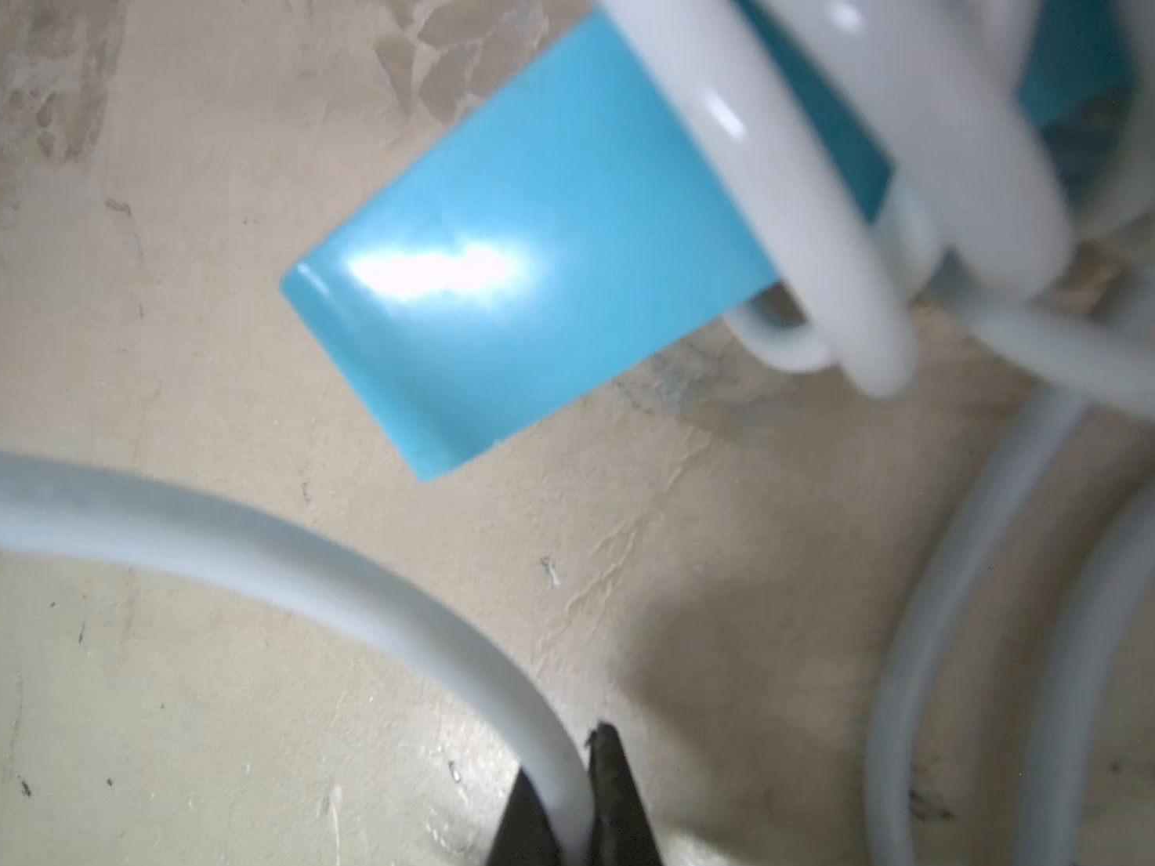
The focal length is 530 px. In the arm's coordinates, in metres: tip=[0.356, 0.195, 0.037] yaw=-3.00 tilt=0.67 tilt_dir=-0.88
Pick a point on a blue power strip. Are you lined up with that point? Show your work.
Blue power strip: pixel (519, 285)
Going straight down, the gripper lands at: (613, 724)
Gap right in the picture ≈ 0.009 m (measured parallel to the ground, though from here the point appears left of the landing spot)
Gap up in the picture ≈ 0.067 m
Picture right, in the arm's axes = (cos(yaw), sin(yaw)) = (cos(-3.00), sin(-3.00)) = (-0.990, -0.141)
Picture up, in the arm's axes = (-sin(yaw), cos(yaw)) = (0.141, -0.990)
Move = gap right × picture right + gap up × picture up = 0.009 × (-0.990, -0.141) + 0.067 × (0.141, -0.990) = (0.001, -0.068) m
Goal = tip + move = (0.356, 0.195) + (0.001, -0.068) = (0.357, 0.127) m
Distance to move = √(0.001² + (-0.068)²) = 0.068 m
Lined up (within 0.02 m)? 0.068 ≥ 0.02, so no
